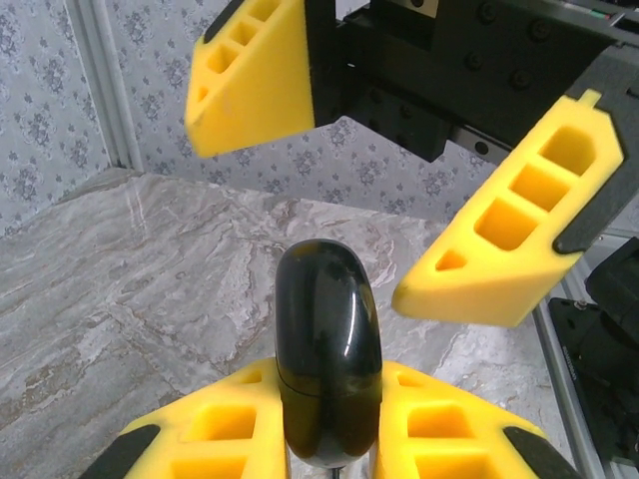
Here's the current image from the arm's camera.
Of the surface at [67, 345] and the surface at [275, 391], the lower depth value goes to the surface at [275, 391].
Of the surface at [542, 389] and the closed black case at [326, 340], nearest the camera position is the closed black case at [326, 340].
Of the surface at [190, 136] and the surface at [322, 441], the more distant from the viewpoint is the surface at [190, 136].
